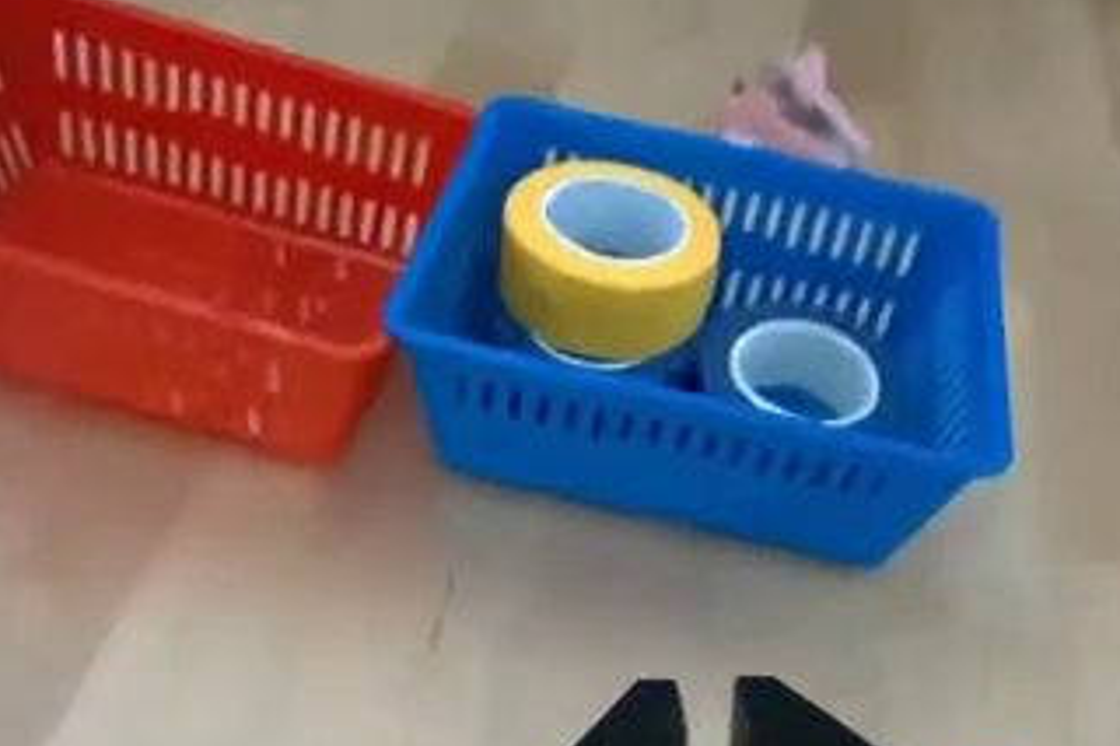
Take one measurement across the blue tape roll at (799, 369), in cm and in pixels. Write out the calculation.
True span ≈ 5.6 cm
Edge pixels: (701, 336), (884, 382)
Span in pixels = √((884 − 701)² + (382 − 336)²) = 189 px
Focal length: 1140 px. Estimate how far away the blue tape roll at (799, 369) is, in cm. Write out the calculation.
Depth = focal length × true span ÷ span in pixels = 1140 × 5.6 ÷ 189 = 33.8 cm
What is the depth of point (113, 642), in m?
0.27
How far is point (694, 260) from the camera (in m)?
0.31
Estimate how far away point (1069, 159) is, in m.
0.47
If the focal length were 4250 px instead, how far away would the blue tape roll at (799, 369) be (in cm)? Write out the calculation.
Depth = focal length × true span ÷ span in pixels = 4250 × 5.6 ÷ 189 = 125.9 cm
